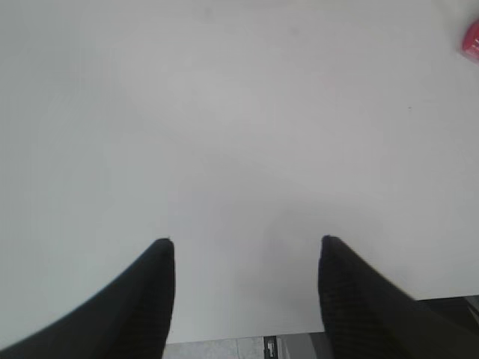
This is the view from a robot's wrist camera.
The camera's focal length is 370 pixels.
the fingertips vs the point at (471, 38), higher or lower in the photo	lower
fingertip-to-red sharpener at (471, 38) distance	12.4 inches
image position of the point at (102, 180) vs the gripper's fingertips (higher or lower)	higher
